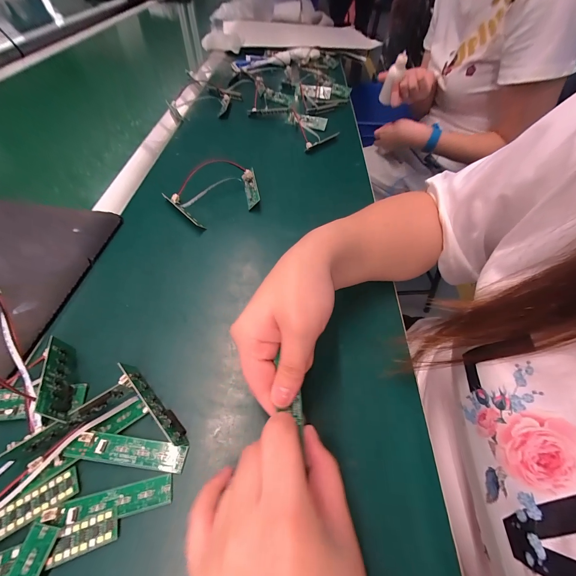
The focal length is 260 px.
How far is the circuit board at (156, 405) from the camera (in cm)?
21.1
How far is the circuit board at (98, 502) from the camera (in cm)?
17.6
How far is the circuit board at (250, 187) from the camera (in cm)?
38.1
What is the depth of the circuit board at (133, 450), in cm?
19.2
